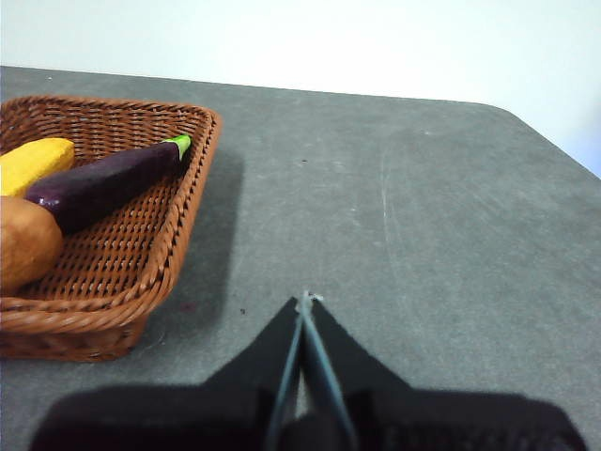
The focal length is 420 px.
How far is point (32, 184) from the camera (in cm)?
28.7
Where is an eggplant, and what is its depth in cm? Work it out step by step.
Position in the image: (99, 184)
Edge pixels: (104, 158), (121, 207)
Span in the image = sqrt((121 - 104)^2 + (207 - 158)^2) = 52 px
Real span ≈ 4.0 cm
Distance = focal length * real span / span in the image = 420 * 4.0 / 52 = 32.3 cm
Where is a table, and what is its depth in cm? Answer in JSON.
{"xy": [423, 236], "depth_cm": 38.0}
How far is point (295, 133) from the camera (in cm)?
55.0
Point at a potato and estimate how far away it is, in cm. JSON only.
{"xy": [27, 246], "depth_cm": 23.6}
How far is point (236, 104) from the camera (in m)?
0.618
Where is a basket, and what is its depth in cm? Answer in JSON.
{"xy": [189, 201], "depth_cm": 28.9}
